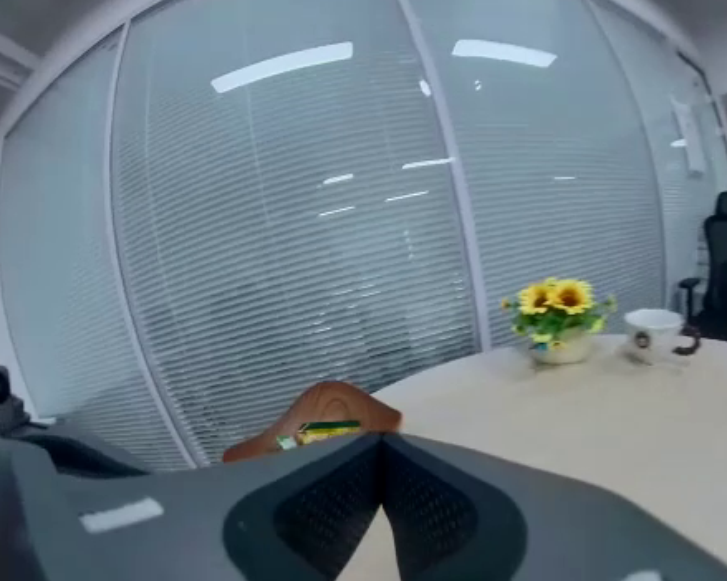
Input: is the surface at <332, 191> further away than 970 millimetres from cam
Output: No
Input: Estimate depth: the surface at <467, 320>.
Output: Approx. 70.3 centimetres
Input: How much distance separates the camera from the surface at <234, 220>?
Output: Approx. 68.0 centimetres
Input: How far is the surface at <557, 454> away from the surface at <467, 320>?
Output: Approx. 50.6 centimetres
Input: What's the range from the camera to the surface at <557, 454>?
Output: Approx. 21.6 centimetres
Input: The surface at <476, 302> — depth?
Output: Approx. 68.1 centimetres
